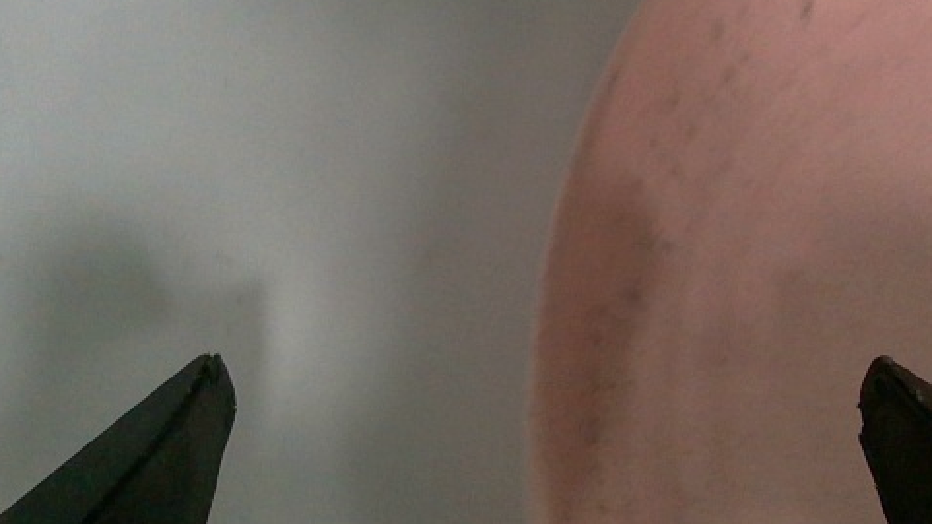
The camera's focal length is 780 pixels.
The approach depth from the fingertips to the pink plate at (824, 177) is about 3.9 cm.
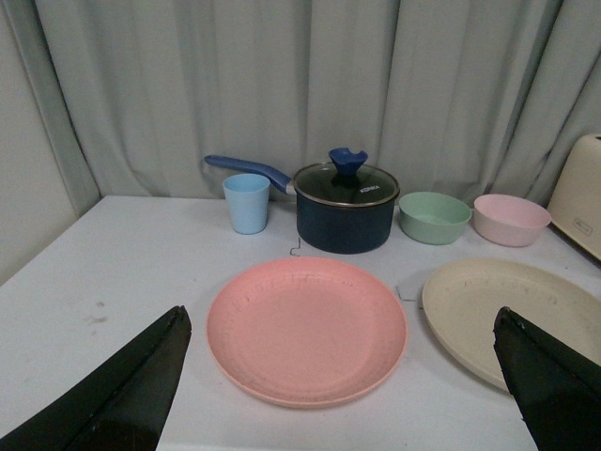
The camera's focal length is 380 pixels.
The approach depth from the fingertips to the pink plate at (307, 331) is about 24.4 cm.
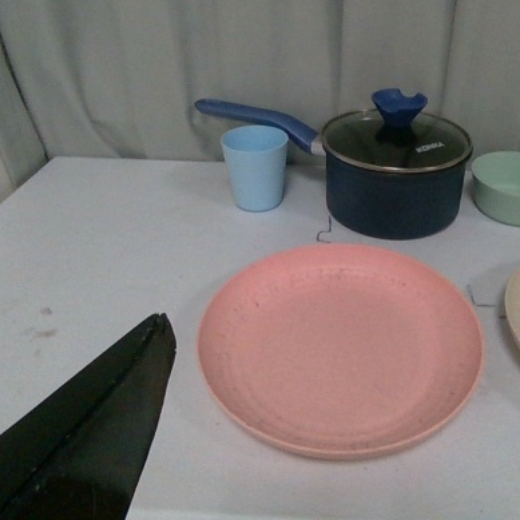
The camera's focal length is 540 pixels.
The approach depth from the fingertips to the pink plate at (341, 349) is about 24.5 cm.
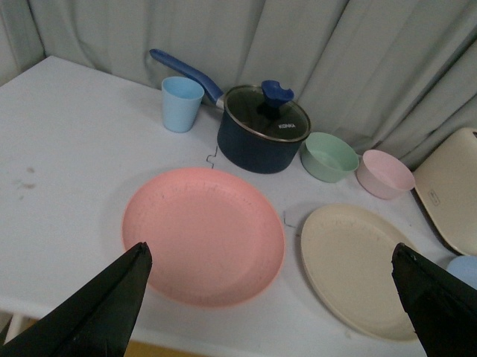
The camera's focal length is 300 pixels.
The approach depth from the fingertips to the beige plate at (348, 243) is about 29.9 cm.
